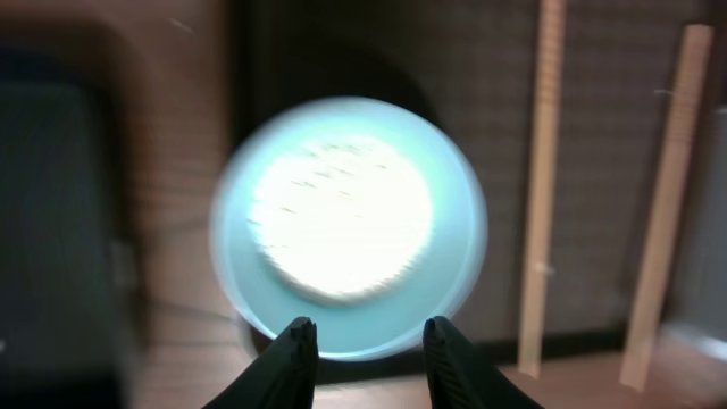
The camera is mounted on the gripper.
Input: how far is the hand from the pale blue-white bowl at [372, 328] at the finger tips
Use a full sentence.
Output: The pale blue-white bowl sits 11.5 cm from the gripper's fingertips.
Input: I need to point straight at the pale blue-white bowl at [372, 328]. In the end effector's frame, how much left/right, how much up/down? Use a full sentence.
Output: To line the gripper up with the pale blue-white bowl at [372, 328] in its own frame, it should move 0.4 cm right and 8.0 cm down.
